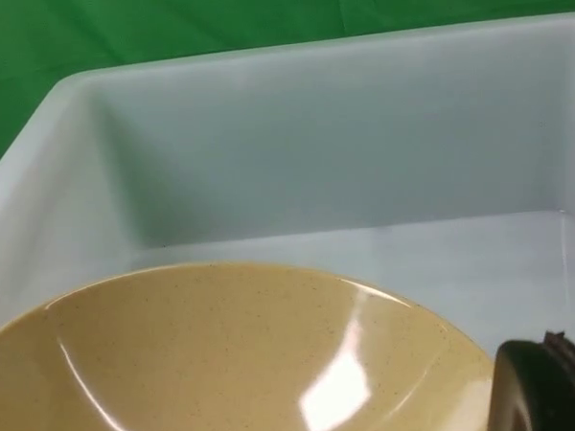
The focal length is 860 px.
sensor-to-spot at 373,415 distance (cm): 40.3
depth at the white tub at 355,136 (cm): 64.5
the spot at 165,139 or the tan bowl at 201,395 nearer camera: tan bowl at 201,395
d(the tan bowl at 201,395, the white tub at 355,136) (cm): 28.3
